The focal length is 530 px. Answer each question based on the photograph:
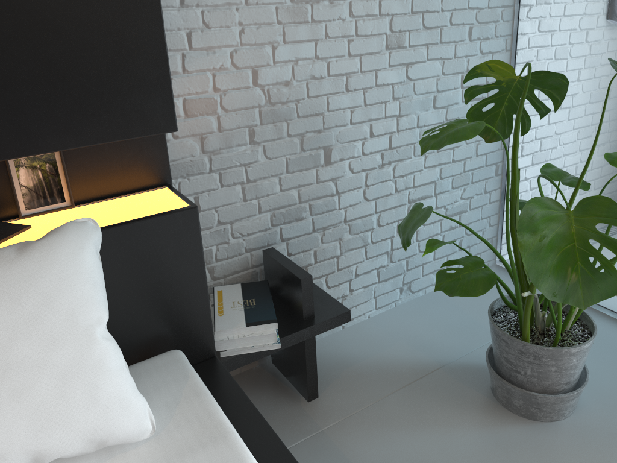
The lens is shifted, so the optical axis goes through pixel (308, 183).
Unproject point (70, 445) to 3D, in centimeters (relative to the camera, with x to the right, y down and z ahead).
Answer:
(-41, 45, 92)

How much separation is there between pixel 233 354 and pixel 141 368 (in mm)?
303

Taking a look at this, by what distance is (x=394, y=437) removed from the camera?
1.57m

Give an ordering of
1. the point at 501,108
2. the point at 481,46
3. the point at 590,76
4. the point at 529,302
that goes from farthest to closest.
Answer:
the point at 481,46 > the point at 590,76 > the point at 501,108 > the point at 529,302

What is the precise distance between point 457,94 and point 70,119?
1468mm

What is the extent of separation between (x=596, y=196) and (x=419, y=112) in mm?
1009

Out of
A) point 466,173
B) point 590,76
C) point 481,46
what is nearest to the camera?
point 590,76

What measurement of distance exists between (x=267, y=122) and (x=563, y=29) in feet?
3.98

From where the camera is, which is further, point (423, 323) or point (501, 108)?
point (423, 323)

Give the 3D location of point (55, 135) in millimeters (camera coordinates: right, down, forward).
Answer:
(-567, -108, 1194)

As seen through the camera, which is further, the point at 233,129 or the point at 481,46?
the point at 481,46

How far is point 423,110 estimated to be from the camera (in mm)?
2041

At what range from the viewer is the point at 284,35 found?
5.40ft

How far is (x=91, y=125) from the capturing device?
4.04 ft

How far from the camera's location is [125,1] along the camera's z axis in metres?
1.20

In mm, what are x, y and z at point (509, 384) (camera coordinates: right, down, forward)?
(604, 602, 1600)

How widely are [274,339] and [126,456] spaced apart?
0.57 metres

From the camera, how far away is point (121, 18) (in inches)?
47.5

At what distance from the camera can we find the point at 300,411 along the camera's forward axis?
5.55 feet

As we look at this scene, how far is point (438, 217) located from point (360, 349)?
25.7 inches

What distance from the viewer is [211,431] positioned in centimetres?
105

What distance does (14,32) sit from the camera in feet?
3.62
